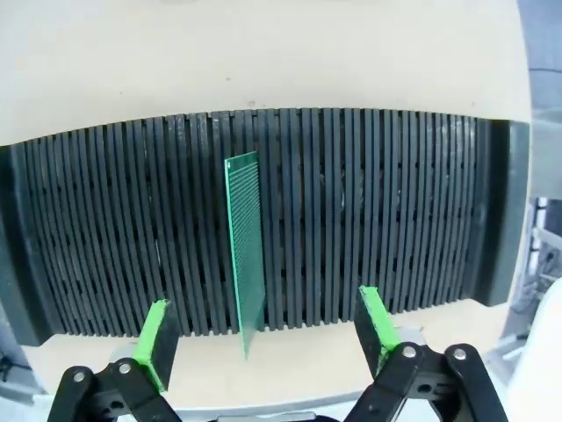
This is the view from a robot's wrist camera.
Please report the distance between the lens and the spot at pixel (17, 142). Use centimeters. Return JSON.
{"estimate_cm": 18.8}
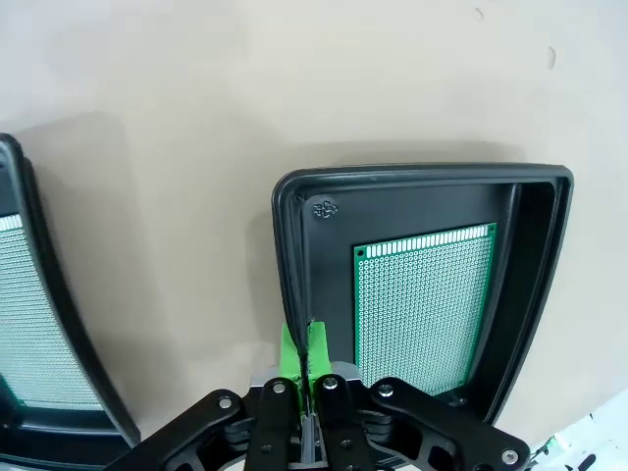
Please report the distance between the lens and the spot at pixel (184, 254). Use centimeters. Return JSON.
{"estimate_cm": 14.0}
